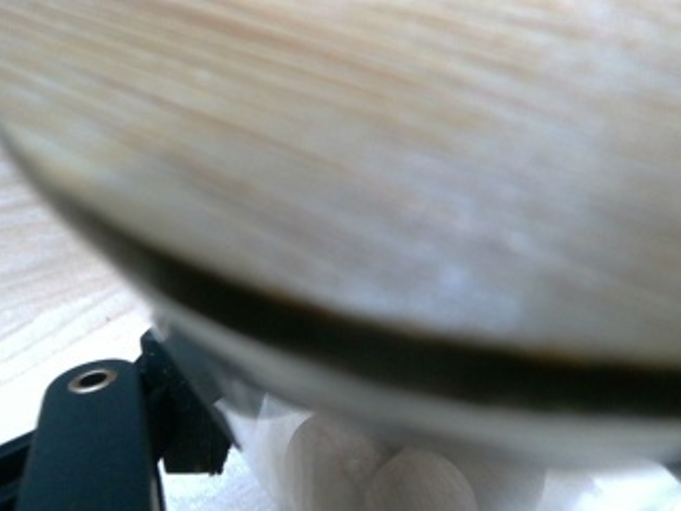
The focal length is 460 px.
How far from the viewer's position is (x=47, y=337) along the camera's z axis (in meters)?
0.17

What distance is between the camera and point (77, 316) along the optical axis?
0.565 feet

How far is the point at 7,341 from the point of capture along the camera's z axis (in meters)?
0.17

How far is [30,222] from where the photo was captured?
0.665 ft

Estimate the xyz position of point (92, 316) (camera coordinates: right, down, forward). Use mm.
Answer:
(-89, 22, 172)

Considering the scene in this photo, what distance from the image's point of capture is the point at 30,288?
18.1 centimetres

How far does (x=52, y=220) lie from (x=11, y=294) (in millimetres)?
39

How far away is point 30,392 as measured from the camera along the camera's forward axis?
0.504 feet

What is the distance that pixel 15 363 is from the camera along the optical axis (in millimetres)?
161

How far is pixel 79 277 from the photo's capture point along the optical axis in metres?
0.18

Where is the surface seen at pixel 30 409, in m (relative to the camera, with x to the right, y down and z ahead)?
(-0.097, 0.048, 0.150)

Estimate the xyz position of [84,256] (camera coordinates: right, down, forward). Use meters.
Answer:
(-0.102, 0.000, 0.190)

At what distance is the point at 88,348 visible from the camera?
0.16 meters
